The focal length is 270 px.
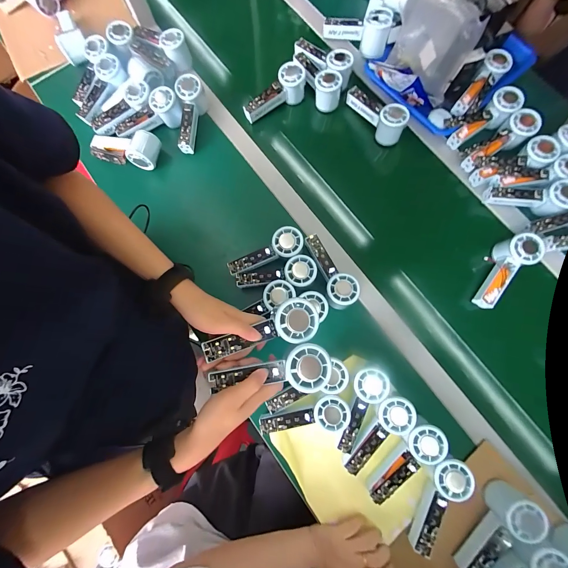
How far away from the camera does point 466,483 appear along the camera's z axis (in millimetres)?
419

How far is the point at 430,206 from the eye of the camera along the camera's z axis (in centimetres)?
77.3

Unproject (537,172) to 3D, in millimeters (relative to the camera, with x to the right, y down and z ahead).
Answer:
(499, -220, 535)

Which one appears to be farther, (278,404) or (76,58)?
(76,58)

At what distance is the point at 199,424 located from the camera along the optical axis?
0.301 metres

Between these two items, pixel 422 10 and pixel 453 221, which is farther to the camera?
pixel 453 221

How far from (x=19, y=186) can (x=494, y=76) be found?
2.718ft

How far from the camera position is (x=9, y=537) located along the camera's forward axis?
23.6cm

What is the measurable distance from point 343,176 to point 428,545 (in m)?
0.961

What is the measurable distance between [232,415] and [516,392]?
2.389 ft

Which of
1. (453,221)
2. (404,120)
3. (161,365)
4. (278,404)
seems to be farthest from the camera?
(453,221)

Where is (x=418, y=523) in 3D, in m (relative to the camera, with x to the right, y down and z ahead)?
(0.212, 0.379, 0.437)

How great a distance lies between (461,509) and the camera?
47.5 cm

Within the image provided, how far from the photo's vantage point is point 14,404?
17.8 centimetres

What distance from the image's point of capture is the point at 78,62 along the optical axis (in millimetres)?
596

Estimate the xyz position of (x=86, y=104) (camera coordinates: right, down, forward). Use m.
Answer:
(-0.431, -0.393, 0.572)

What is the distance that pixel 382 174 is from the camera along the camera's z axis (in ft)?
2.830

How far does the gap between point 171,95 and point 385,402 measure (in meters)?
0.707

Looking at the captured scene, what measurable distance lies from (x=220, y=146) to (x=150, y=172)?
0.167 meters

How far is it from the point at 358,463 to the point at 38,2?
1207mm

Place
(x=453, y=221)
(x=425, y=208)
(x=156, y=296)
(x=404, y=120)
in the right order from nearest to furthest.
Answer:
(x=156, y=296) → (x=404, y=120) → (x=453, y=221) → (x=425, y=208)

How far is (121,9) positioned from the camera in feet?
2.276

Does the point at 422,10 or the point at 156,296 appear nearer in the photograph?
the point at 156,296
